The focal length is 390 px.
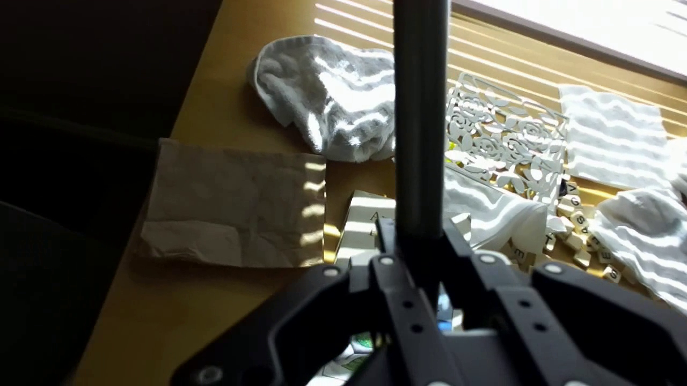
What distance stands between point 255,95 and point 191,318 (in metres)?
0.256

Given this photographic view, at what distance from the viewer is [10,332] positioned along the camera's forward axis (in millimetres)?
531

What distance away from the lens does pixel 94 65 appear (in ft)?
2.911

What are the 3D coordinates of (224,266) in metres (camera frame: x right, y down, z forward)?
(-0.116, 0.067, 0.376)

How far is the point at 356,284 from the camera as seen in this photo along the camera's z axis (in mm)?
123

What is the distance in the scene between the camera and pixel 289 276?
387mm

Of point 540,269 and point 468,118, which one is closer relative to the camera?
point 540,269

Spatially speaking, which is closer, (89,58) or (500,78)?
(500,78)

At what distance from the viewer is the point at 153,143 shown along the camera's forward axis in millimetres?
1125

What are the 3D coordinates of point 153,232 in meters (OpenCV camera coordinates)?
(-0.179, 0.034, 0.366)

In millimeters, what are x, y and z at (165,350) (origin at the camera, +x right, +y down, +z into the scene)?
(-154, 131, 334)

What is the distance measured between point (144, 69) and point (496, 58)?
29.23 inches

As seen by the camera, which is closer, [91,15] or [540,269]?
[540,269]

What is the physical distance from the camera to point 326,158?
428 mm

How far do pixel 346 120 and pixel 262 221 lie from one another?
0.138 meters

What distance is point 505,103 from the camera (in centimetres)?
51.3

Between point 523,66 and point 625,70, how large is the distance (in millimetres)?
207

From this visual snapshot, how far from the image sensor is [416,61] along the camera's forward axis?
128 millimetres

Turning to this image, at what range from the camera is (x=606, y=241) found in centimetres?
47.3

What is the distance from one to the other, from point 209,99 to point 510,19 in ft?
1.664

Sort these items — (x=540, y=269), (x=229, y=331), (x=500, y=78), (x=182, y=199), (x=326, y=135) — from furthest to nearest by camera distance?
1. (x=500, y=78)
2. (x=326, y=135)
3. (x=182, y=199)
4. (x=540, y=269)
5. (x=229, y=331)

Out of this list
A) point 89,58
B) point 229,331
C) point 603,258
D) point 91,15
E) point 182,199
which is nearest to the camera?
point 229,331
